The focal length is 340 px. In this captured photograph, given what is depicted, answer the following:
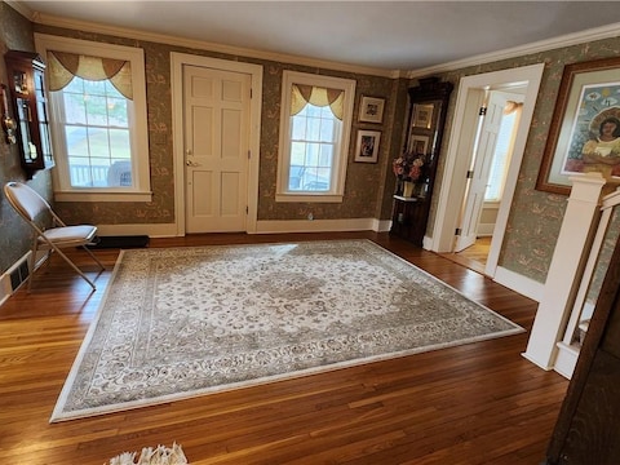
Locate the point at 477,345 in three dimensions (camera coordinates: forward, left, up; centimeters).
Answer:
(242, -118, -79)

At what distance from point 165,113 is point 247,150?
1042 millimetres

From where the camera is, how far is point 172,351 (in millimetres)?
2104

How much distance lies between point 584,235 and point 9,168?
4.13 metres

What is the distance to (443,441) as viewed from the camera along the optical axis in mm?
1608

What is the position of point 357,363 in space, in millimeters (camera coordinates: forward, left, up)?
(2124, -292, -810)

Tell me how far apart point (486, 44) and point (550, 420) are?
325 cm

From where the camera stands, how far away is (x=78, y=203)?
3.96 meters

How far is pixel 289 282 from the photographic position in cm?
321

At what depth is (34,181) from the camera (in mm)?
3287

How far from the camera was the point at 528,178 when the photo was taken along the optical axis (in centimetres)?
336

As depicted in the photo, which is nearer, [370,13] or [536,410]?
[536,410]

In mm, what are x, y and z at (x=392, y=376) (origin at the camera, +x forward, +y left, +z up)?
(2034, -486, -852)

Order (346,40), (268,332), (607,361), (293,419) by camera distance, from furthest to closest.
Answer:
(346,40) → (268,332) → (293,419) → (607,361)

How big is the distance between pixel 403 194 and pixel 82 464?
4410 millimetres

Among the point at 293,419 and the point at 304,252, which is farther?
the point at 304,252

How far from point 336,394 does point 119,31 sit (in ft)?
13.4

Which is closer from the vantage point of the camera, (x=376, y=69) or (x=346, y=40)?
(x=346, y=40)

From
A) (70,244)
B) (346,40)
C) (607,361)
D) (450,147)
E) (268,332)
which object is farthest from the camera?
(450,147)

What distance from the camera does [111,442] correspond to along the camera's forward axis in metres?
1.47

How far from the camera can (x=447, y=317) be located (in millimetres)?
2763

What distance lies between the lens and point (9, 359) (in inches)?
76.3

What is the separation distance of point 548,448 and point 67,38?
497 centimetres
